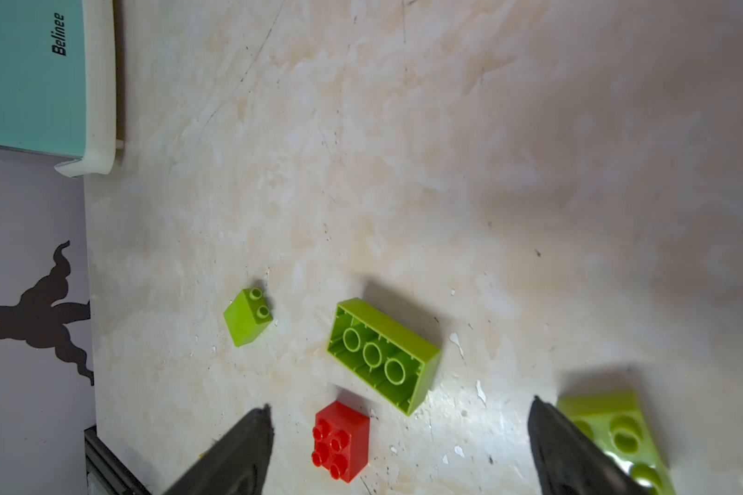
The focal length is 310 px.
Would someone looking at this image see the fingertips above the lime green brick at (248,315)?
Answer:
No.
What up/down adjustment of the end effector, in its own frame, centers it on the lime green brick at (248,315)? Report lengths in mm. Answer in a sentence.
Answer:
For the arm to point straight at the lime green brick at (248,315), its up/down shift in the gripper's own frame is 73 mm down.
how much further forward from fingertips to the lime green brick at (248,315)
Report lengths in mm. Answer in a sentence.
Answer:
The axial distance from the jaws to the lime green brick at (248,315) is 141 mm.
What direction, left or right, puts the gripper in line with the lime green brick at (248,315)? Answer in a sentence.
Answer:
In the photo, the lime green brick at (248,315) is found to the left of the gripper.
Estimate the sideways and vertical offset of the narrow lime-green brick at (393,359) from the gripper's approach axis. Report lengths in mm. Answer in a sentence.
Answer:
In the tool frame, pointing the fingers straight at the narrow lime-green brick at (393,359) calls for a shift of 5 mm left and 40 mm down.
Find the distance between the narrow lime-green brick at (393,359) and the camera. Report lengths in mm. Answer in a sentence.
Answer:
From the viewpoint of this photo, the narrow lime-green brick at (393,359) is 171 mm away.
